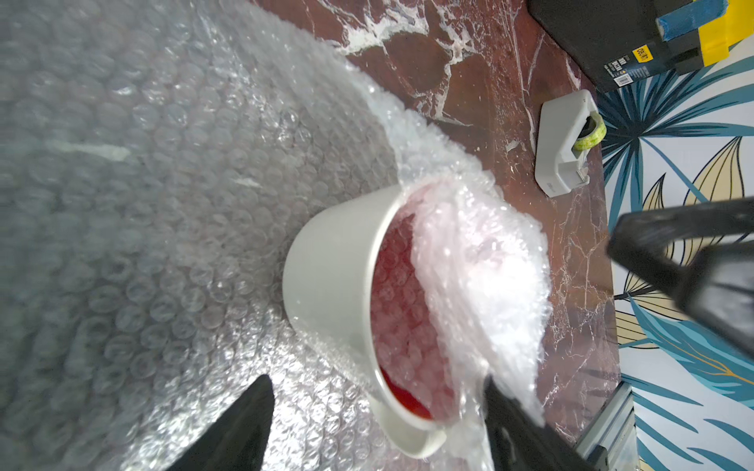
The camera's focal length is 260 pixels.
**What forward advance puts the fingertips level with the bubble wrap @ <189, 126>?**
approx. 6.7 centimeters

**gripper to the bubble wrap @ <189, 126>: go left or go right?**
left

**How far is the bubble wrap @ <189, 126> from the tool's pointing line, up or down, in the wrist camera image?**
up 7.5 centimeters

